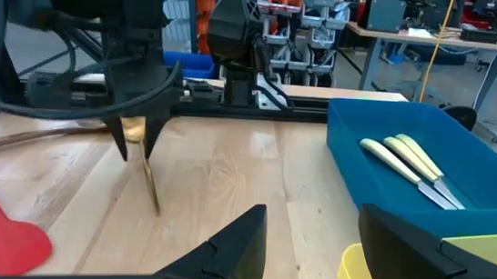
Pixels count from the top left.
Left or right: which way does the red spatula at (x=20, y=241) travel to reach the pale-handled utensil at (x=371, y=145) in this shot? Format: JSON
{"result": "right"}
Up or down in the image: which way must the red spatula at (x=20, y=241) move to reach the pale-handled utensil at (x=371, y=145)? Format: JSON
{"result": "up"}
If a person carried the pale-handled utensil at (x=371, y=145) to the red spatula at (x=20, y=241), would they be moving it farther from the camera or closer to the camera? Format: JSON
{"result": "closer"}
